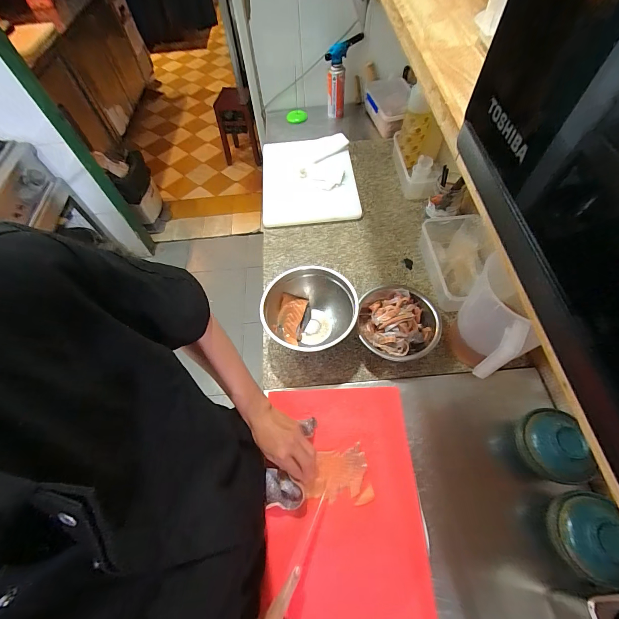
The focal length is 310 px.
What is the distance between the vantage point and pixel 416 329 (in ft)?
2.287

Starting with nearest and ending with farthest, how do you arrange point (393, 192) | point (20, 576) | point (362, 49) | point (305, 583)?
point (20, 576) < point (305, 583) < point (393, 192) < point (362, 49)

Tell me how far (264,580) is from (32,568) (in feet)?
1.449

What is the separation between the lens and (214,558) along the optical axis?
12.92 inches

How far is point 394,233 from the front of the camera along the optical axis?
0.915 m

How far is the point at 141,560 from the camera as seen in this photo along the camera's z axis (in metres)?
0.266

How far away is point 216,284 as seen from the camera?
219.9 cm

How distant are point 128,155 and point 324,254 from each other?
2.151 metres

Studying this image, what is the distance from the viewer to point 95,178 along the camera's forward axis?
1.799 m

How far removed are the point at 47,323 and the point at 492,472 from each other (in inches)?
32.36

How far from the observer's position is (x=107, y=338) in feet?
0.880

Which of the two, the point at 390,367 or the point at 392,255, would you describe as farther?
the point at 392,255

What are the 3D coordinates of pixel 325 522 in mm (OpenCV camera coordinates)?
(29, 377, 542)

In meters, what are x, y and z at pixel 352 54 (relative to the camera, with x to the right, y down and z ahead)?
(0.162, -0.968, 1.164)

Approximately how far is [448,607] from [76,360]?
25.67 inches

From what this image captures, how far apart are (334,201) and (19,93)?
1.552 m

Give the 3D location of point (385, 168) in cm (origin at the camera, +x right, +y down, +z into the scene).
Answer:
(27.2, -50.3, 109.3)

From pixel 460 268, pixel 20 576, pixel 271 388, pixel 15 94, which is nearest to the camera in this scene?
pixel 20 576

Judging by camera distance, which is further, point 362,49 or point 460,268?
point 362,49

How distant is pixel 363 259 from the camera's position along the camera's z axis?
0.874m

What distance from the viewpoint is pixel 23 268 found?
21.9 centimetres

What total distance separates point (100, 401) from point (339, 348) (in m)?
0.540
